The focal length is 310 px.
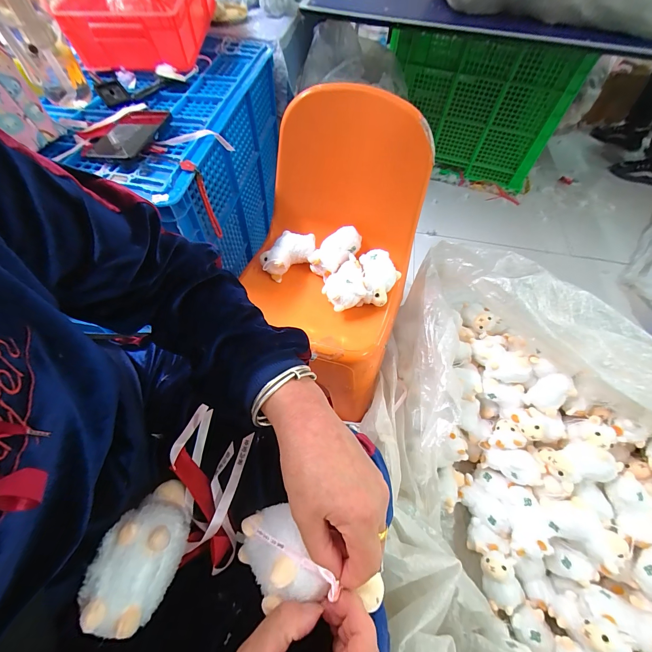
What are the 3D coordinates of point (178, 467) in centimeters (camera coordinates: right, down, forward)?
(-15.5, 14.9, 32.7)

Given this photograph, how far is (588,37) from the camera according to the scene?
89.4cm

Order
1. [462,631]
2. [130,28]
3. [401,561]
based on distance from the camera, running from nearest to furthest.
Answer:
[401,561] < [462,631] < [130,28]

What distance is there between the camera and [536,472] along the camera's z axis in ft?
2.037

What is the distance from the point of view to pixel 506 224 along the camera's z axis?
1.285 metres

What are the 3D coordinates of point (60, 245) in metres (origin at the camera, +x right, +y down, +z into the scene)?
(-0.183, -0.055, 0.214)

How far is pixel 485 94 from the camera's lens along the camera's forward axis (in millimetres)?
1164

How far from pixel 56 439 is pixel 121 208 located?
193mm

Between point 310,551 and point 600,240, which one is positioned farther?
point 600,240

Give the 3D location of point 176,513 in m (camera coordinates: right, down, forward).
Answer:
(-0.144, 0.180, 0.300)

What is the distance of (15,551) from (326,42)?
1.215m

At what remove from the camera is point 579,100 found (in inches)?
66.00

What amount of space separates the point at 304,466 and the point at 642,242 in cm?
161.0

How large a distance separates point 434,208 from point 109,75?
1.104 m

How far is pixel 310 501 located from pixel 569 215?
1.623 m

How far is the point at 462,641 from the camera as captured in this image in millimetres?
504

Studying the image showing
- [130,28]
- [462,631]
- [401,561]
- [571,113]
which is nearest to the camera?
[401,561]

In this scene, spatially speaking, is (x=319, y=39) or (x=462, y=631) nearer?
(x=462, y=631)

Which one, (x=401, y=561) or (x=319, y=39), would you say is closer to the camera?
(x=401, y=561)

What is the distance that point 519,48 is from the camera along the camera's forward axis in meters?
1.006

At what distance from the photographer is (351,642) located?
202 mm

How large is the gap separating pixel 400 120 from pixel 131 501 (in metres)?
0.639

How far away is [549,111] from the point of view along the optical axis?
3.678 ft
